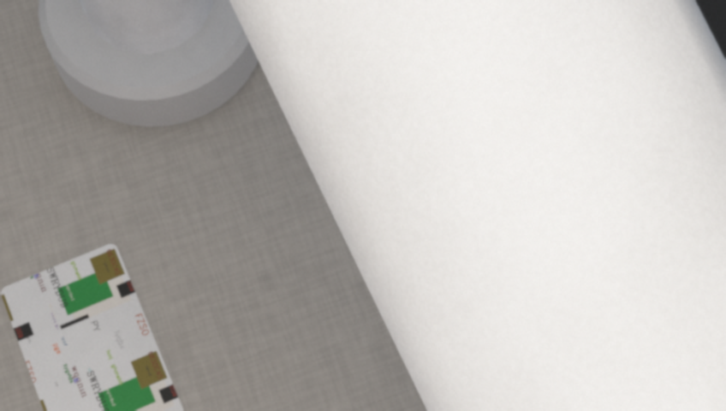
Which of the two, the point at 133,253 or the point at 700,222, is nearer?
the point at 700,222

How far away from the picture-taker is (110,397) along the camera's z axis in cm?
56.7

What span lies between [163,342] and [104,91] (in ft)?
0.37

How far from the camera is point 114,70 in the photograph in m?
0.59

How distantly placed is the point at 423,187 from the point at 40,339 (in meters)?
0.44

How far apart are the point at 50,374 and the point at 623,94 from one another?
44.8 centimetres

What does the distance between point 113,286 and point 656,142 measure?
17.68 inches

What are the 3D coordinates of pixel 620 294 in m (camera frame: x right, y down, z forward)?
(0.031, 0.011, 0.160)

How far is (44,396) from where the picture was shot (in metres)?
0.57

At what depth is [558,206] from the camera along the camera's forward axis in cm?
16.1

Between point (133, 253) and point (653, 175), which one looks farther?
point (133, 253)

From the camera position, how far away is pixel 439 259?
168mm

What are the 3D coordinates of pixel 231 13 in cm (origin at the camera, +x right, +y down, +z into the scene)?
(-5.9, -8.6, 59.8)

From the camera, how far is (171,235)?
0.59 m

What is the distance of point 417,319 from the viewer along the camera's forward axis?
174 millimetres

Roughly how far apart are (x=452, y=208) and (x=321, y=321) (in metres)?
0.42

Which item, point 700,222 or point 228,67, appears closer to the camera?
point 700,222

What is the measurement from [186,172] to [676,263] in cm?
46.2

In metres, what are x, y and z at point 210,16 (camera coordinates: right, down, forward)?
(-0.068, -0.084, 0.597)

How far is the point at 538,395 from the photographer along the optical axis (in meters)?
0.16

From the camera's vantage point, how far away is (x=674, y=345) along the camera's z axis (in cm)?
15.9
